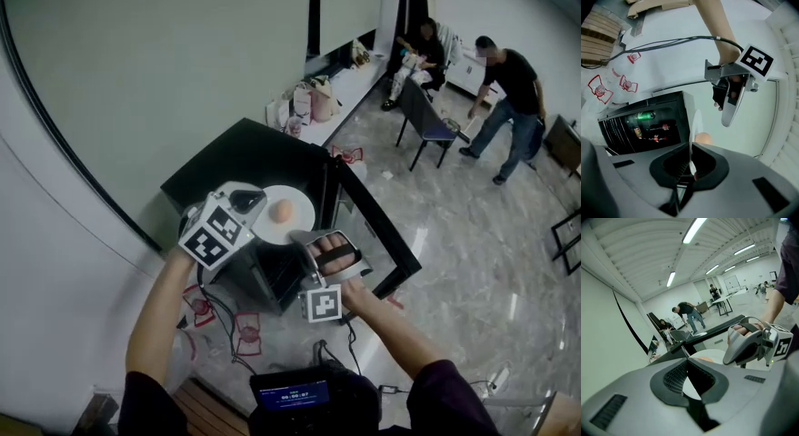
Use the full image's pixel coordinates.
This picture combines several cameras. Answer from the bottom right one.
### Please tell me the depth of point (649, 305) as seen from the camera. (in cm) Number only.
359.0

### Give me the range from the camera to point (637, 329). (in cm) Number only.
149.6

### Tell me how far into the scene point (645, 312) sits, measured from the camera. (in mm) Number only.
2816

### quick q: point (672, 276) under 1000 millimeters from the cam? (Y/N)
N

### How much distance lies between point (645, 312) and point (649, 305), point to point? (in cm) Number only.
106.4

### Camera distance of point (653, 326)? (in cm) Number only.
305.2

